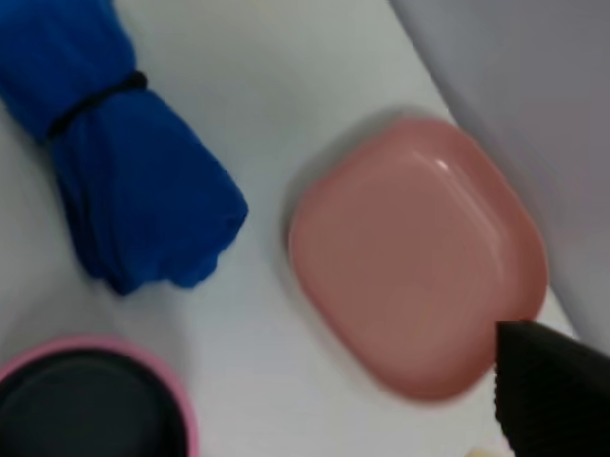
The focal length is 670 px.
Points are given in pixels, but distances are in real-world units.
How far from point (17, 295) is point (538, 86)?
274 mm

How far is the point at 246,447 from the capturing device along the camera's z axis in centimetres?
31.9

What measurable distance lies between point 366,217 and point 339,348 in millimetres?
70

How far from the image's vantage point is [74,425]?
0.28 m

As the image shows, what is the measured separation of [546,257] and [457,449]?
0.12 metres

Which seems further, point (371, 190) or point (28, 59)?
point (371, 190)

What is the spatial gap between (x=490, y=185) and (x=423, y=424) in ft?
0.45

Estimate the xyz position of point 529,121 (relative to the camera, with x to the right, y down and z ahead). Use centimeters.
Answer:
(12.3, -5.9, 37.1)

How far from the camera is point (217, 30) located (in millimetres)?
349

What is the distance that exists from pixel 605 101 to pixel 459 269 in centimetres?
11.1

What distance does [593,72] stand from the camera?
325mm

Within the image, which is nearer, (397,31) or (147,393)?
(147,393)

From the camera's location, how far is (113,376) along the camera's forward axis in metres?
0.29

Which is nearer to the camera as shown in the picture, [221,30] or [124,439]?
[124,439]

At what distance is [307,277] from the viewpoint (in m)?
0.34

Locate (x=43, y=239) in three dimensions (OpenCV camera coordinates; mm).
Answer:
(-117, 5, 304)

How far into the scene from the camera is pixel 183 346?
1.041ft

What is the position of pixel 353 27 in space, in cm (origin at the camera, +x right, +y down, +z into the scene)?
(2.7, -11.1, 37.5)

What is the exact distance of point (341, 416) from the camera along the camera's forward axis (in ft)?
1.10

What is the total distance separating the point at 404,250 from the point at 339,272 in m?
0.04

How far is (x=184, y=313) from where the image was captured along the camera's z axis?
1.050 feet
